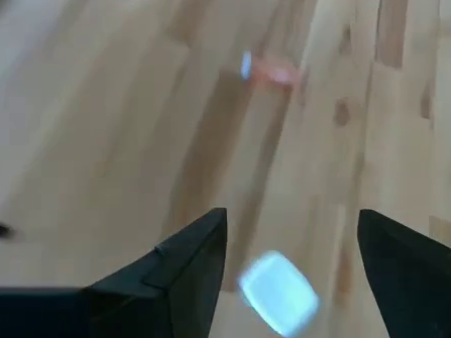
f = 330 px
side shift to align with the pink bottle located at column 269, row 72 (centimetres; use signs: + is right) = -1.1
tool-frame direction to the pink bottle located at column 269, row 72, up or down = up
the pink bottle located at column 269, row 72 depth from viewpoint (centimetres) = 39.4
